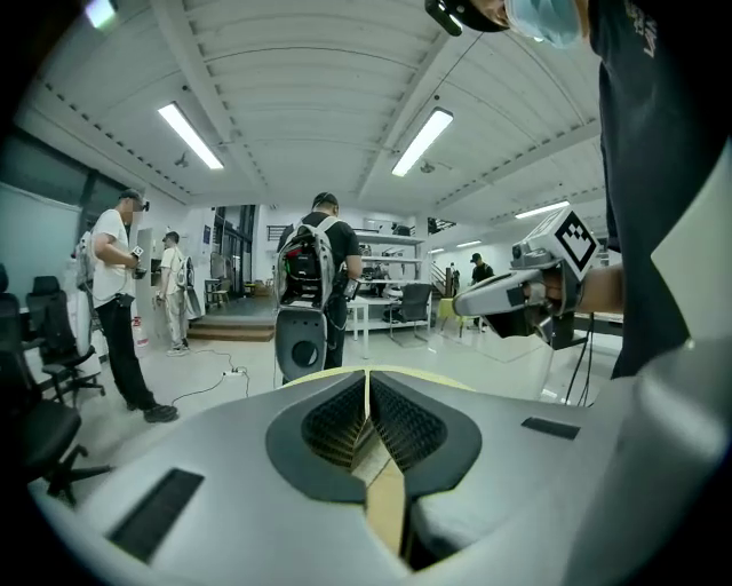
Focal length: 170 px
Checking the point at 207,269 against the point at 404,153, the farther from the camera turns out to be the point at 207,269.
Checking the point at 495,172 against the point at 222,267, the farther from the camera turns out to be the point at 222,267.
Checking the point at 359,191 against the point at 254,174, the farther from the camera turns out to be the point at 359,191.
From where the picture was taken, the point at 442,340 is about 2.91 m away.
